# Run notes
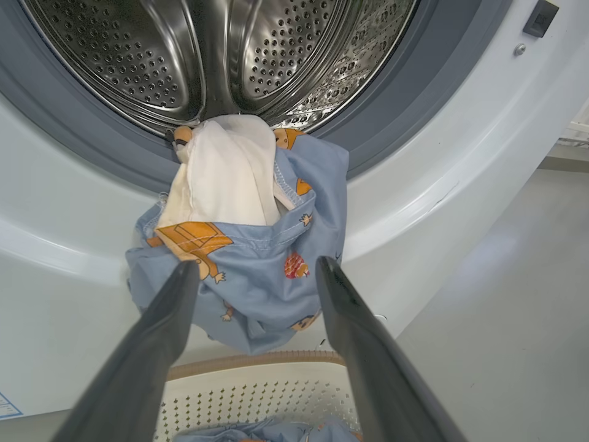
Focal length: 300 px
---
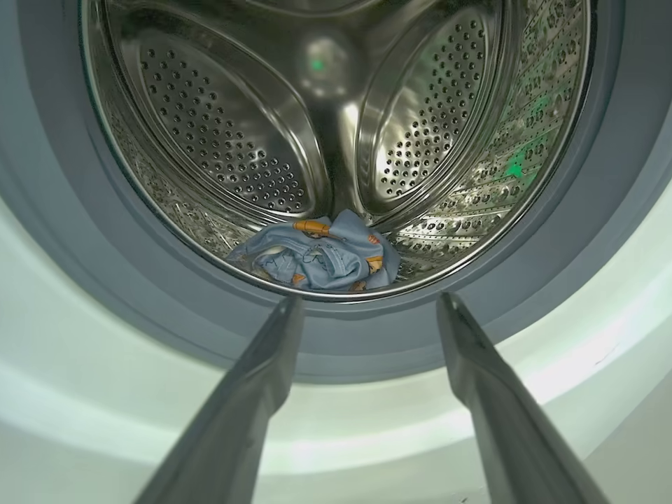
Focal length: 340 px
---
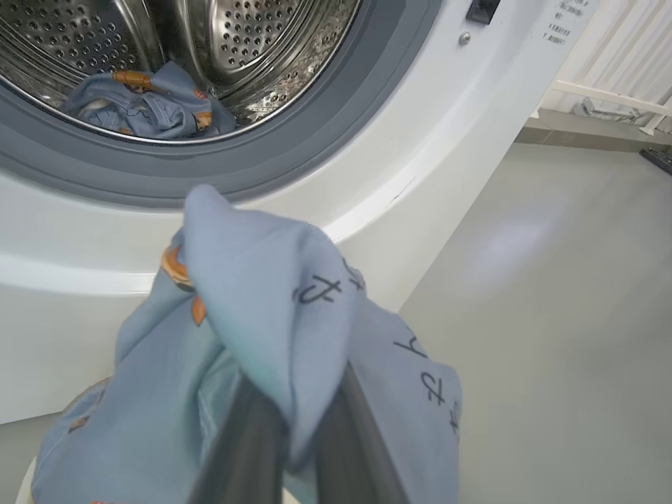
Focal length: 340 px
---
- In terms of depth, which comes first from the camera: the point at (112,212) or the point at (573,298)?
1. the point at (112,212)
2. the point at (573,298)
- 1
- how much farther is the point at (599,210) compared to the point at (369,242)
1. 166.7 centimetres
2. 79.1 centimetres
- 2
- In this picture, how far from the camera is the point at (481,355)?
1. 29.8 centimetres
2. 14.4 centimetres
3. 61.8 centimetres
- 3
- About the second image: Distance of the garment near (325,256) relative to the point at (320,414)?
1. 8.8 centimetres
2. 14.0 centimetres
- 2
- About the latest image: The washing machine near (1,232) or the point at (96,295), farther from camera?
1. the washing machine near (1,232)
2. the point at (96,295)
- 2
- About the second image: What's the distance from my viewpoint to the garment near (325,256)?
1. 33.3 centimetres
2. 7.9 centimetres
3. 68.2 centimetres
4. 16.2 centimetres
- 1
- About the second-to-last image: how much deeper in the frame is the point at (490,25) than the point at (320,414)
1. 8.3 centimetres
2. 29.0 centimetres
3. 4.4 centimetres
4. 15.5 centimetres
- 4
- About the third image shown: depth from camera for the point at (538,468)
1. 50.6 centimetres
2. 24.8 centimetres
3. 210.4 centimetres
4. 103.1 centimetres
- 1
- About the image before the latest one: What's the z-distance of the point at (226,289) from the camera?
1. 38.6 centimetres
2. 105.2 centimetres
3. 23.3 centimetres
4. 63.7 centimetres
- 3
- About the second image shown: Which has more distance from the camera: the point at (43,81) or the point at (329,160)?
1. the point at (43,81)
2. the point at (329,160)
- 2
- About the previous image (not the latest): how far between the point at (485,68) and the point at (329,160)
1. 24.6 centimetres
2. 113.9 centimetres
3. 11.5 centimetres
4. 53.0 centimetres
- 1
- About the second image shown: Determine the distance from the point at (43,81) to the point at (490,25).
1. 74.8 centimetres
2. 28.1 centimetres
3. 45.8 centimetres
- 3
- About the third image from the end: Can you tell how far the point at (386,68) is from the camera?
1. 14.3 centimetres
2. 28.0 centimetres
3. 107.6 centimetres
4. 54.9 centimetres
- 2
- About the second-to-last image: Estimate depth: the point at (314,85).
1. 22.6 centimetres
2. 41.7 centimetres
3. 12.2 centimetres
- 2
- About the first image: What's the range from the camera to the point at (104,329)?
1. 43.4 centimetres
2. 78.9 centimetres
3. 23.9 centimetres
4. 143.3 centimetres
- 3
